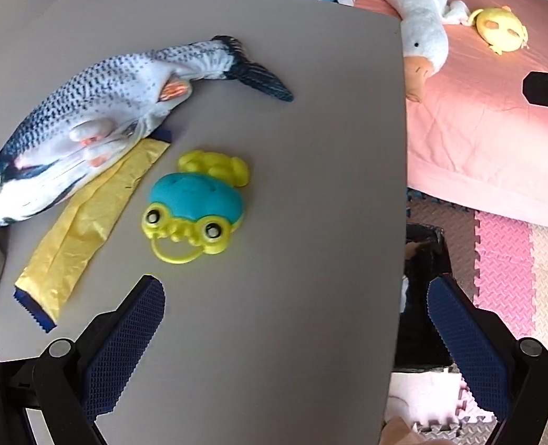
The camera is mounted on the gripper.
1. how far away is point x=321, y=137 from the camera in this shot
Approximately 8.8 inches
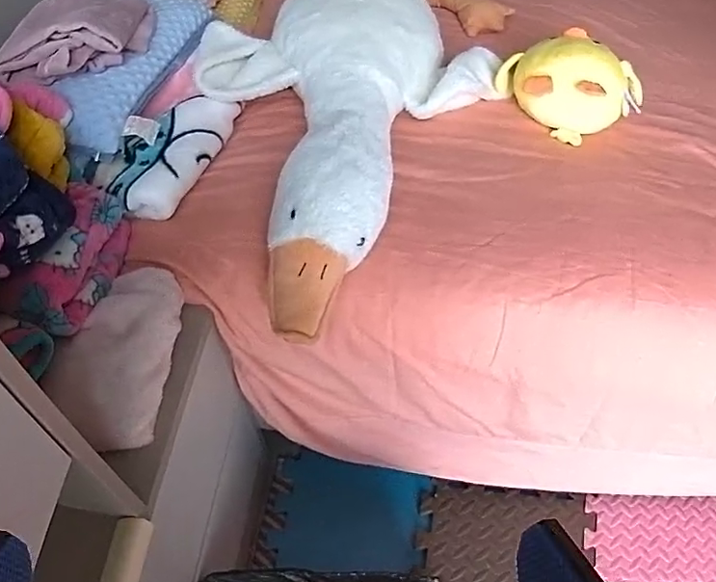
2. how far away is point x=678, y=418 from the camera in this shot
Approximately 28.6 inches
